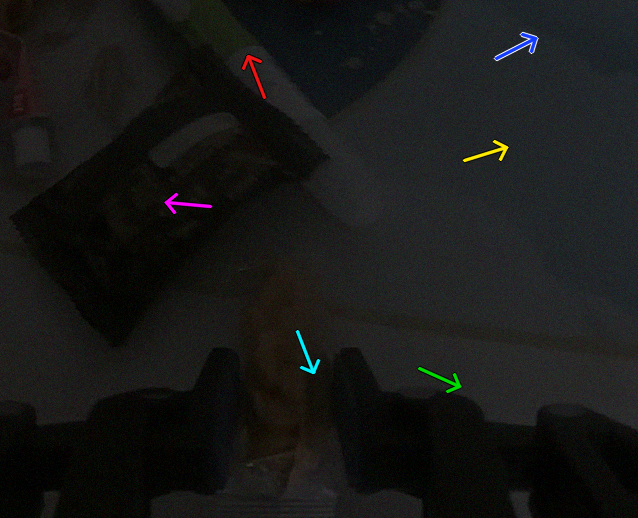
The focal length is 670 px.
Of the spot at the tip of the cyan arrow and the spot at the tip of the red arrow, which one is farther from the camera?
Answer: spot at the tip of the red arrow
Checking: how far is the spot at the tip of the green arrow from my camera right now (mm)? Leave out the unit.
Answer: 172
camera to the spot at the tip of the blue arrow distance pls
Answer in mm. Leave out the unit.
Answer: 219
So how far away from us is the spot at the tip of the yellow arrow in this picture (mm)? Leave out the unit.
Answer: 202
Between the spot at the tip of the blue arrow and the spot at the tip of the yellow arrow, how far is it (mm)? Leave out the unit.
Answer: 49
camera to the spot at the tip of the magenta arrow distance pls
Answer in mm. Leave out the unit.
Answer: 170
